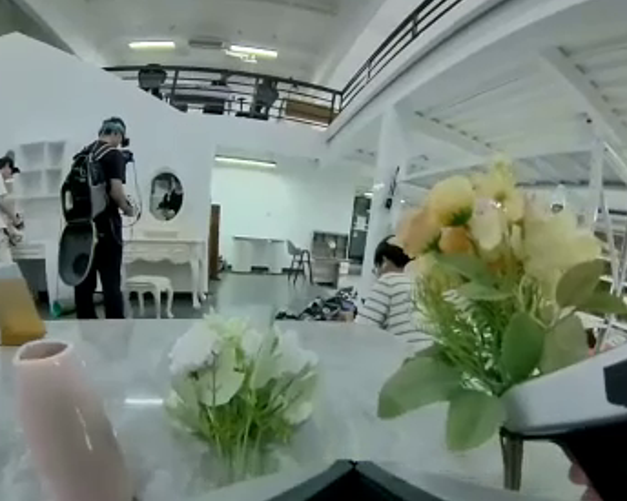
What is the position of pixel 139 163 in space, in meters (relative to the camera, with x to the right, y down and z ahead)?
(-2.014, -1.091, 3.085)

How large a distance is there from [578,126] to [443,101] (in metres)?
1.50

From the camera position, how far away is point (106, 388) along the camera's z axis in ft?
0.90

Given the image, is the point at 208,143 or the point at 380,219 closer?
the point at 380,219

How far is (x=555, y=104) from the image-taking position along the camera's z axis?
2061 millimetres

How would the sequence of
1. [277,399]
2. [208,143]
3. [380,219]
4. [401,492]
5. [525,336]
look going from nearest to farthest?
[401,492] → [525,336] → [277,399] → [380,219] → [208,143]

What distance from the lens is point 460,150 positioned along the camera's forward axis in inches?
142.01

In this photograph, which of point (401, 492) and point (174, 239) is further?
point (174, 239)

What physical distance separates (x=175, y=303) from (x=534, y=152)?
3.49 metres

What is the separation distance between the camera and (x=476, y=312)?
119 millimetres

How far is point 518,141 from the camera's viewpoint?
3124 mm

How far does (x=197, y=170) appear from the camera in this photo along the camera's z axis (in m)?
3.39

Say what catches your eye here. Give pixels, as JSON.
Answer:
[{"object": "pink vase", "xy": [71, 432]}]

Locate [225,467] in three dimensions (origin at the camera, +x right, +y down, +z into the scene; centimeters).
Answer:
(-8.2, 17.6, 18.2)

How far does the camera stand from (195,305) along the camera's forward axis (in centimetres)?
301.3

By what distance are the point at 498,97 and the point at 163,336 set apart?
328.1 cm

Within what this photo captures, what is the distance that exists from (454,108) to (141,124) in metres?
3.56

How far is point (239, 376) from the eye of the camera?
0.20 m
